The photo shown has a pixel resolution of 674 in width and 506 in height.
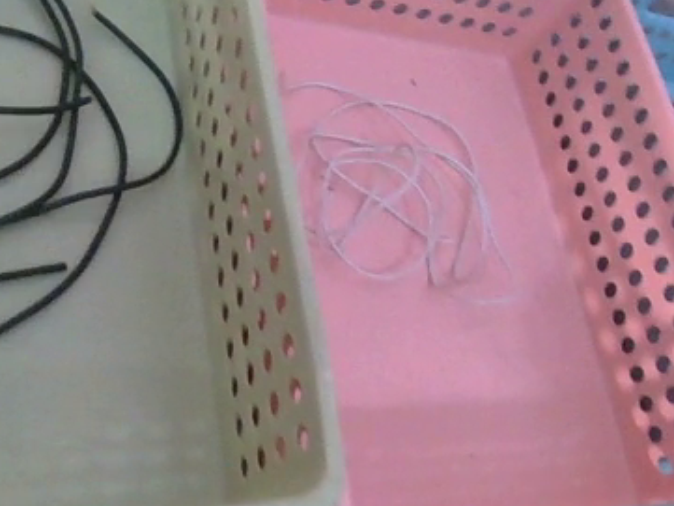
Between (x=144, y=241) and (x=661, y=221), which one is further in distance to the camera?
(x=661, y=221)

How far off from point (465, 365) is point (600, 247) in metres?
0.104

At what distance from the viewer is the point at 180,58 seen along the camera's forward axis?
1.125 ft

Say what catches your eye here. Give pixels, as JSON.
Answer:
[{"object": "green basket", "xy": [236, 501]}, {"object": "pale cable", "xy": [404, 196]}]

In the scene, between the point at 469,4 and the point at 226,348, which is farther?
the point at 469,4

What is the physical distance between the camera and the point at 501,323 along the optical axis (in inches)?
14.49

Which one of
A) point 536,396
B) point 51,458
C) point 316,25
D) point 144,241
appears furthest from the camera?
point 316,25

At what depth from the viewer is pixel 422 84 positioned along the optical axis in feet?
1.381

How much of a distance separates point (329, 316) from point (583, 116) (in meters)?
0.189

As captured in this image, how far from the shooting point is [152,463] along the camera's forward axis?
0.265 meters

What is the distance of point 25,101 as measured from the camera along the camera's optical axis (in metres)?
0.307

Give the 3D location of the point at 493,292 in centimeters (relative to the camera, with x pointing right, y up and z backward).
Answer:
(7.8, -2.0, -37.5)

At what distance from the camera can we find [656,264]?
1.190 feet

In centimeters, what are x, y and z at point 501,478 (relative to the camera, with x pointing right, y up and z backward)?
(7.3, -10.2, -33.0)

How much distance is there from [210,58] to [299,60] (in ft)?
0.291

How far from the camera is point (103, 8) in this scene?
1.132 ft

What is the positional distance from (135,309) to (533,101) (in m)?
0.272

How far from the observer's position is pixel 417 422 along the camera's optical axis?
1.058 ft
